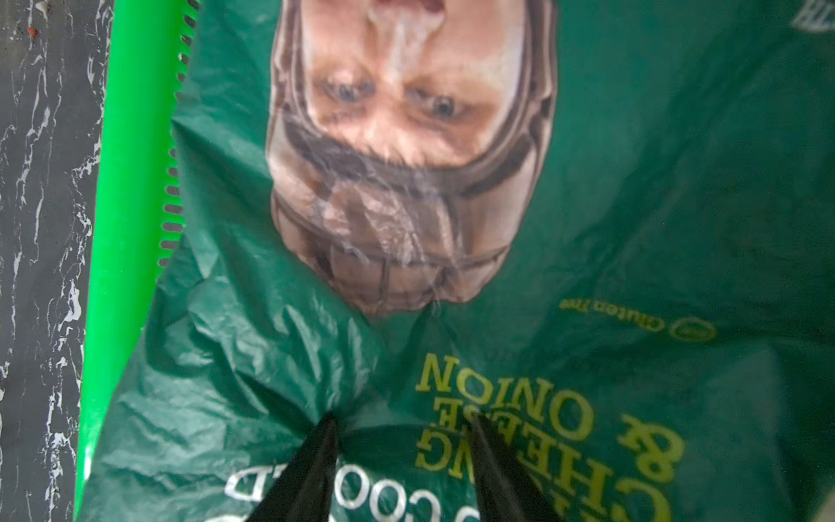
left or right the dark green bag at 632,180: Right
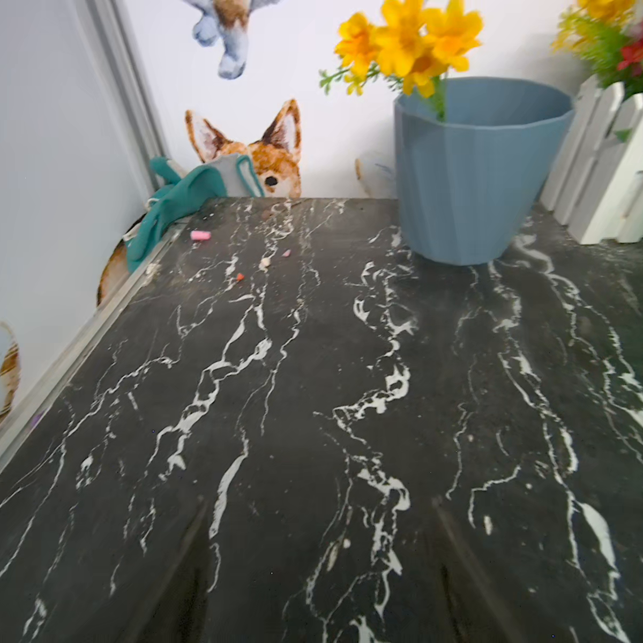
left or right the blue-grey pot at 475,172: Right
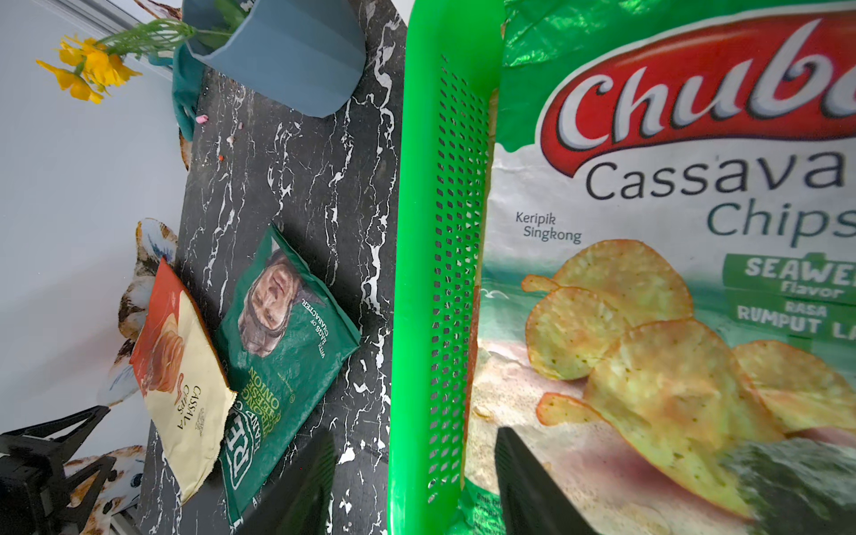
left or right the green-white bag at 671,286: Right
